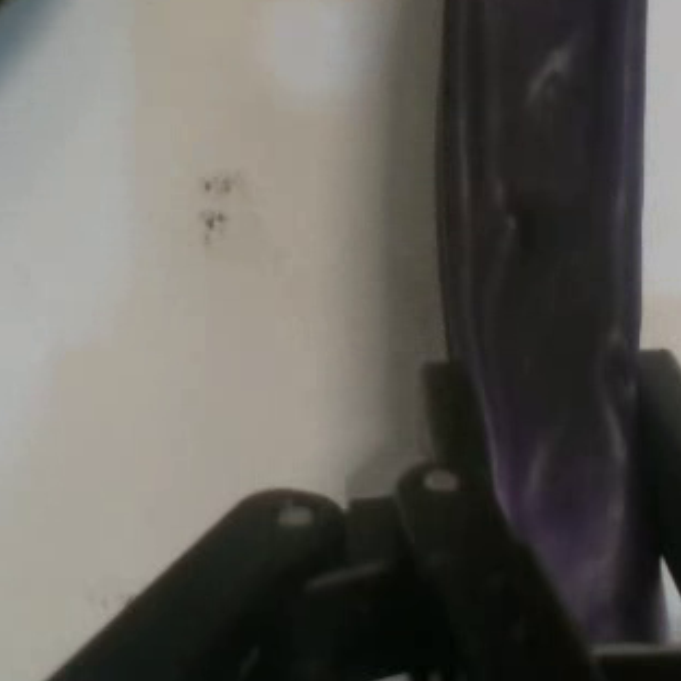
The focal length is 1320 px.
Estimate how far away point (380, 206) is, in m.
0.247
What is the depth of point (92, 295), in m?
0.245
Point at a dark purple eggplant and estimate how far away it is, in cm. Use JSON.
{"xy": [579, 108], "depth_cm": 19.1}
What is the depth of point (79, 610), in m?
0.224
